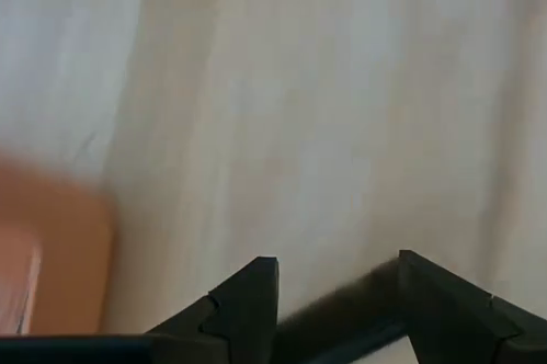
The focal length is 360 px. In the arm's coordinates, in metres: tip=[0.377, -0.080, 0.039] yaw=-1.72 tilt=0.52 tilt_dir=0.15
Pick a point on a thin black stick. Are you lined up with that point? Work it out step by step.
Thin black stick: pixel (333, 322)
Where the gripper would land: (345, 260)
Error right in the picture ≈ -0.006 m
Error up in the picture ≈ -0.027 m
Picture right, in the arm's axes = (cos(yaw), sin(yaw)) = (cos(-1.72), sin(-1.72)) = (-0.149, -0.989)
Picture up, in the arm's axes = (-sin(yaw), cos(yaw)) = (0.989, -0.149)
Move = error right · picture right + error up · picture up = -0.006 · (-0.149, -0.989) + (-0.027) · (0.989, -0.149) = (-0.026, 0.010) m
Target = tip + move = (0.377, -0.080) + (-0.026, 0.010) = (0.351, -0.070) m
Distance to move = √((-0.026)² + 0.010²) = 0.028 m
Lined up (within 0.02 m)? 0.028 ≥ 0.02, so no
